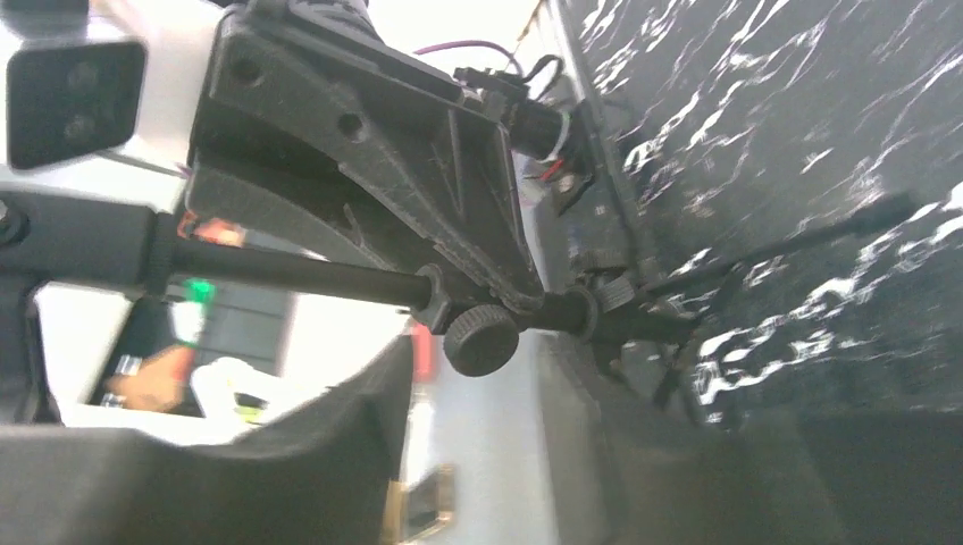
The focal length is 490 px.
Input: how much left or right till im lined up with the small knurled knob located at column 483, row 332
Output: Right: 0.2cm.
